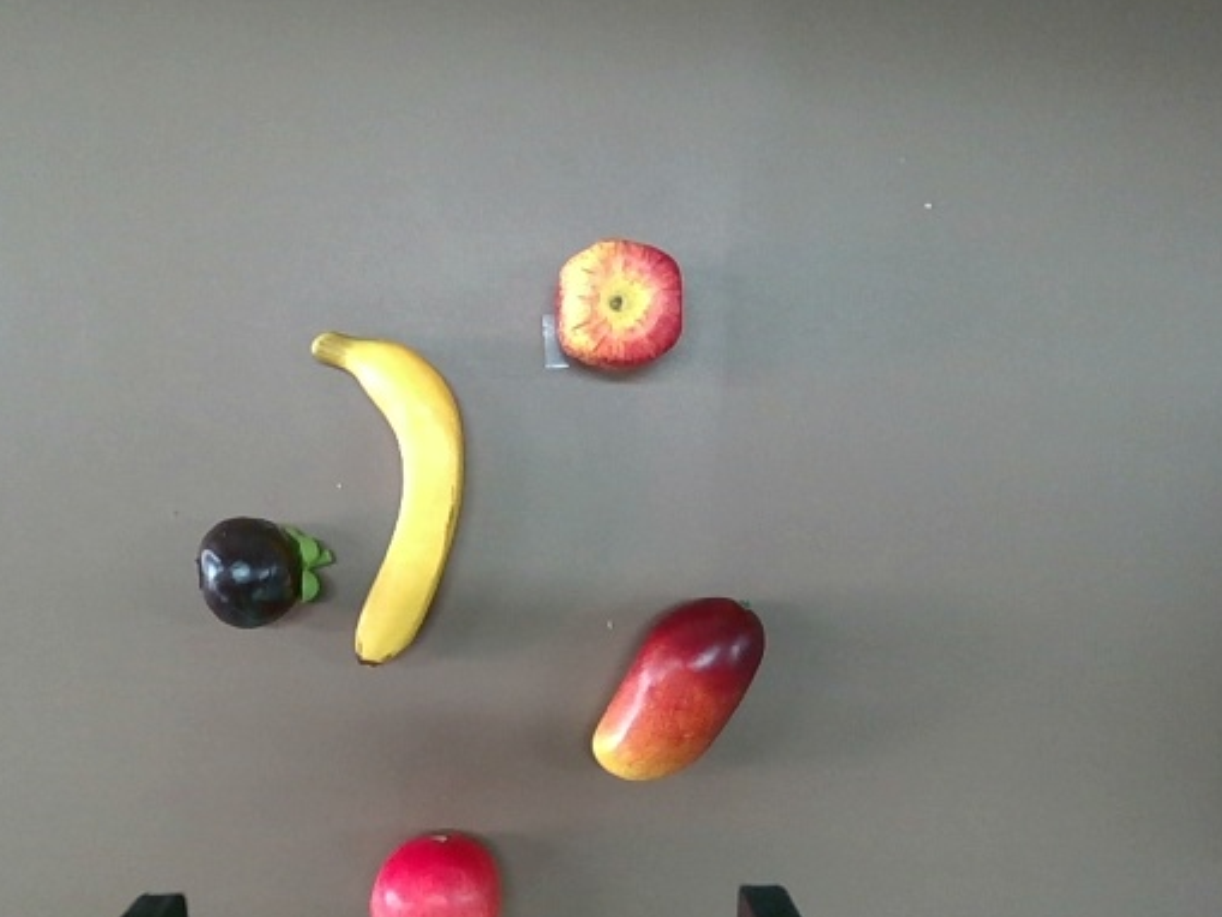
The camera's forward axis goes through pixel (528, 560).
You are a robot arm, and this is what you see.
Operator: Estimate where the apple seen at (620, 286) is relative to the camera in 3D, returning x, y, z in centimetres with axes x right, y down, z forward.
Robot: 4.7, -13.8, 47.1
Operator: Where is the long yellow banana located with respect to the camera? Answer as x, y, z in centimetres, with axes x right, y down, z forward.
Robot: -6.9, -9.7, 51.2
